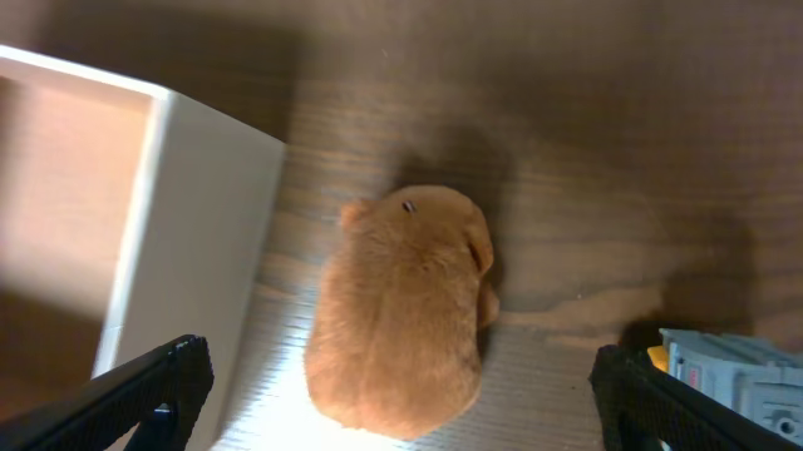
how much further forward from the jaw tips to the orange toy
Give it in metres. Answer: 0.058 metres.
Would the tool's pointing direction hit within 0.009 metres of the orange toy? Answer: No.
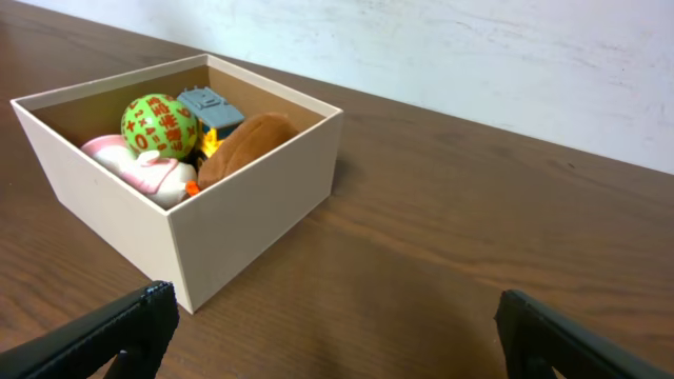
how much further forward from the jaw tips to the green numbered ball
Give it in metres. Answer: 0.222 metres.
